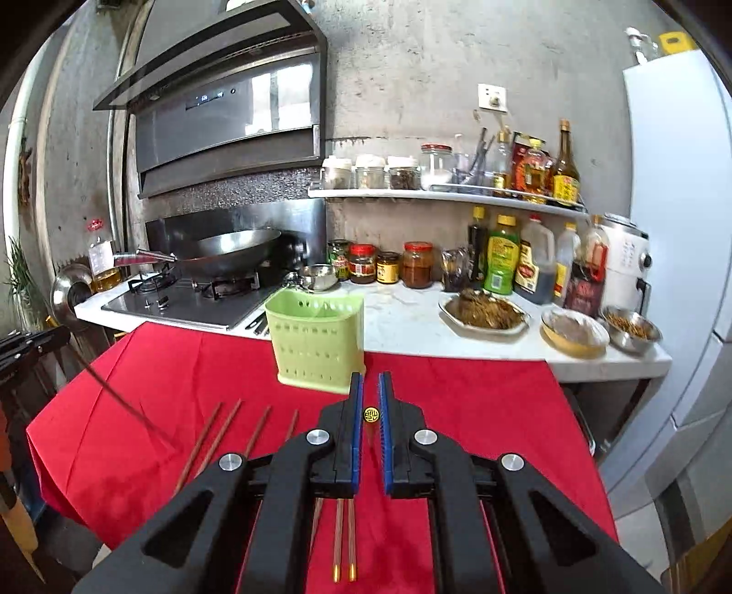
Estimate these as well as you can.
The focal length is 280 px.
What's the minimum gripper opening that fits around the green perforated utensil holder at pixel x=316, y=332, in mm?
139mm
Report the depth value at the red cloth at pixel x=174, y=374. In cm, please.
43.9cm
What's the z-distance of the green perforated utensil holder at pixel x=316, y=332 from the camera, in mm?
390mm
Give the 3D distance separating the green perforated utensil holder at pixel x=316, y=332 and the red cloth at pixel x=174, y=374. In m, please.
0.319m
